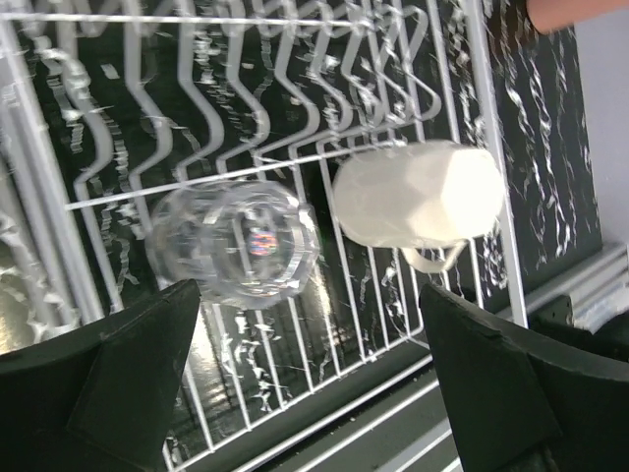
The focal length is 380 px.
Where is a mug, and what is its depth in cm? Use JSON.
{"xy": [418, 194], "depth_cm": 25.0}
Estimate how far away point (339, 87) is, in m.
0.354
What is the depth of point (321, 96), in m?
0.345
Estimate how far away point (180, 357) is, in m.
0.127
